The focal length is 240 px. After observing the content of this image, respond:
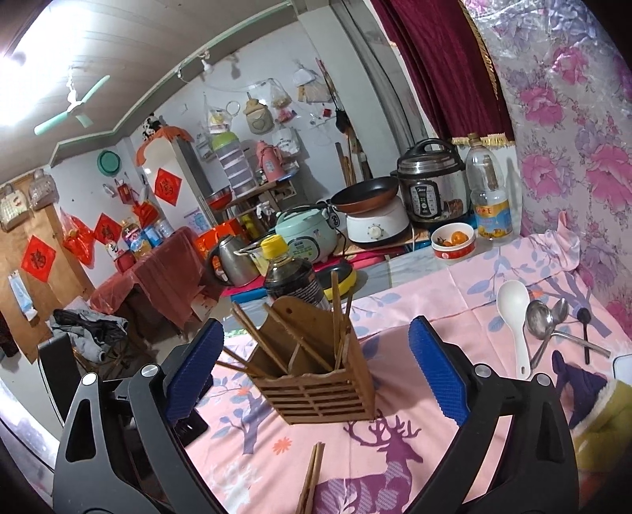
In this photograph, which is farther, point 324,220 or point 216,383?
point 324,220

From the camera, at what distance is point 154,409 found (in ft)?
0.17

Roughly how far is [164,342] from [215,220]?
4.297ft

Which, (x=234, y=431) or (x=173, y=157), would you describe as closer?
(x=234, y=431)

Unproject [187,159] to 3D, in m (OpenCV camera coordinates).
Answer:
(-1.321, -0.948, 2.096)

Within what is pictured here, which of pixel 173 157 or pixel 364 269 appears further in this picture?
pixel 173 157

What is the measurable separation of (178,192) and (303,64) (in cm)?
173.9

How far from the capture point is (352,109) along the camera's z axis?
180.9 cm

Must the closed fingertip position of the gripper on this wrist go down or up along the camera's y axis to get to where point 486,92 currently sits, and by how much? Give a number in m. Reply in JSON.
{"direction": "up", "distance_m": 0.384}

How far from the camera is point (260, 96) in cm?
195.1

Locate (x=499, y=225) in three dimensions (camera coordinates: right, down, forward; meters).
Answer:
(0.459, -0.068, 0.482)

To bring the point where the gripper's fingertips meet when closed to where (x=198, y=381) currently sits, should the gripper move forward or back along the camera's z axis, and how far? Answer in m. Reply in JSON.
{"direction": "back", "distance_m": 0.050}

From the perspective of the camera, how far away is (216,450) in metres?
0.28

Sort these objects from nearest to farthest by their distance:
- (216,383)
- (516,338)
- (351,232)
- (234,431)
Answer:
(516,338)
(234,431)
(216,383)
(351,232)

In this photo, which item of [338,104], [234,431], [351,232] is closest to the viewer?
[234,431]

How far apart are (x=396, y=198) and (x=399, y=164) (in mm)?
142

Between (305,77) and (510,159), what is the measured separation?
2.00 m

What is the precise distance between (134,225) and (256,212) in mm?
1050

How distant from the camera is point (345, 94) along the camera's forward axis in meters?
1.75

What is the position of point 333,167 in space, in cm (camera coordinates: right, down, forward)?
(16.5, -81.2, 224.1)

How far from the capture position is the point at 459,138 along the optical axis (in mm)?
694

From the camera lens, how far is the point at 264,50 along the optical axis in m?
1.72

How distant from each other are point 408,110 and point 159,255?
7.722ft

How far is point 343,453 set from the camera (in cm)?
23.9

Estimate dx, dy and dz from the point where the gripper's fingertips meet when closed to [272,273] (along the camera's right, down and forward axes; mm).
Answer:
(-62, -8, 198)

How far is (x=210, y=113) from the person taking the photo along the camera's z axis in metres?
2.03

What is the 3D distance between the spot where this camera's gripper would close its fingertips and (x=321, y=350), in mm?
208
